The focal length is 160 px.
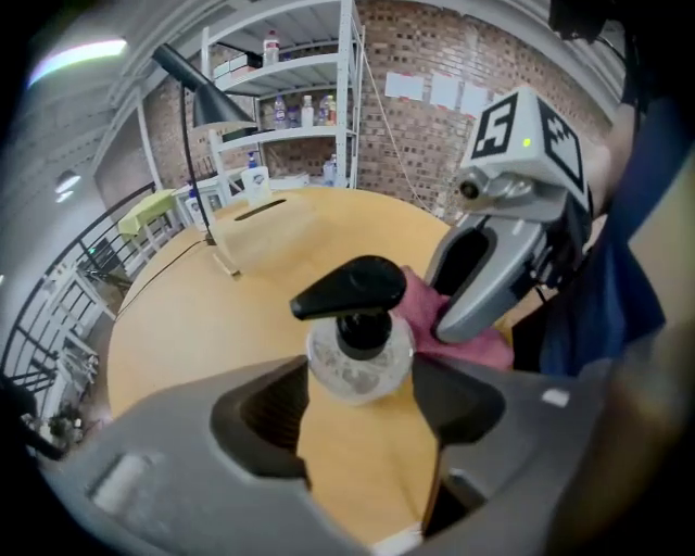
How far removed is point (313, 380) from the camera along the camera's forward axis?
0.552 ft

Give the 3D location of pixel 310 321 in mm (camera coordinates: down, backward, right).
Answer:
(66, -223, -63)

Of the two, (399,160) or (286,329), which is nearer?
(286,329)

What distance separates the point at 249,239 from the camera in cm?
27.2

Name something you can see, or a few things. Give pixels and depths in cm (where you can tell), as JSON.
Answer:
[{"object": "black desk lamp", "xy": [200, 102]}, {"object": "cloth", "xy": [418, 308], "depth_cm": 10.5}, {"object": "clear soap dispenser", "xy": [357, 351]}]

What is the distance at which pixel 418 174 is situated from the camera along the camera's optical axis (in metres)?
1.252

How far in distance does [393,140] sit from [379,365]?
1571 mm

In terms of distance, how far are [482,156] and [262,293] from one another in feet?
1.050

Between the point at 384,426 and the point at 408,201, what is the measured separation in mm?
1636

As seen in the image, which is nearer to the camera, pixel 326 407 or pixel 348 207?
pixel 326 407

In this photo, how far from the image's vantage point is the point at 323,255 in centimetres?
33.0

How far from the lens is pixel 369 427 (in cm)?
13.5

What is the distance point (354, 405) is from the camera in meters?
0.151

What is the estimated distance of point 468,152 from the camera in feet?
0.321

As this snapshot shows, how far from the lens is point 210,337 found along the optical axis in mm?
188

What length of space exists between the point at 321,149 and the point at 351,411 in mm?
1699

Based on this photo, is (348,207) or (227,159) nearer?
(348,207)

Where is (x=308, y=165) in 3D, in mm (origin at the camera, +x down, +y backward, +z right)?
(-1038, -1344, -426)
